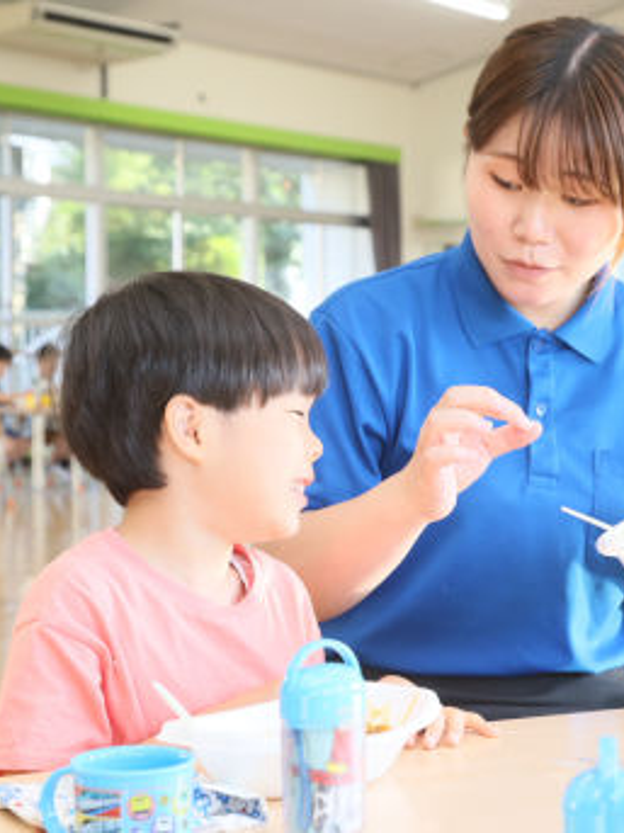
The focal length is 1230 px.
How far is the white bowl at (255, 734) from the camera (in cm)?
94.6
